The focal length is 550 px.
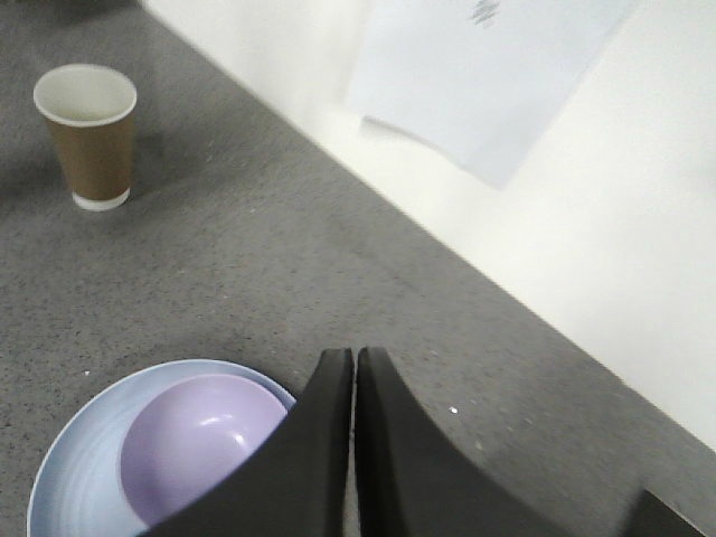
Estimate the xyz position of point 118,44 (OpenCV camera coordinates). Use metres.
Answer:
(-0.347, -0.293, 0.805)

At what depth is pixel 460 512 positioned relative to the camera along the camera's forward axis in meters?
0.062

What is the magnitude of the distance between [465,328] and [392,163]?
216mm

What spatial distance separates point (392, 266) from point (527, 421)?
22.3 centimetres

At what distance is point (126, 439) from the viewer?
41.1 cm

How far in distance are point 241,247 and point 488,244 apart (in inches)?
11.26

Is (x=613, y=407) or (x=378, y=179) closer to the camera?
(x=613, y=407)

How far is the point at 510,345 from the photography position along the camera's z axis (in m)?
0.629

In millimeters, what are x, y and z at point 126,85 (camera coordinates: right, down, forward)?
(-231, -161, 556)

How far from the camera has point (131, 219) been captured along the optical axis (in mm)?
616

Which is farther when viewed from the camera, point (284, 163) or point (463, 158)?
point (284, 163)

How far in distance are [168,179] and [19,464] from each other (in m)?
0.345

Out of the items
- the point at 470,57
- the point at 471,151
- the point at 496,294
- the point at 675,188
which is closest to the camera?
the point at 675,188

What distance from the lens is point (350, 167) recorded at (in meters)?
0.725

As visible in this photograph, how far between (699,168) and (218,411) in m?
0.458

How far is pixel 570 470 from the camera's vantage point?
0.547 metres

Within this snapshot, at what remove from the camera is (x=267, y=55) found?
0.718 meters

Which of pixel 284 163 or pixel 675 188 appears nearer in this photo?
pixel 675 188

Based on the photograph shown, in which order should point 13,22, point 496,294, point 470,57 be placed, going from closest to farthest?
1. point 470,57
2. point 496,294
3. point 13,22

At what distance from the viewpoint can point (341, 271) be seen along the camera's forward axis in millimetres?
641

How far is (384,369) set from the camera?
10.6cm

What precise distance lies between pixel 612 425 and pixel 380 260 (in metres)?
0.306

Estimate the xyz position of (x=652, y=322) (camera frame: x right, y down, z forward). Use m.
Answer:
(0.300, 0.077, 0.572)
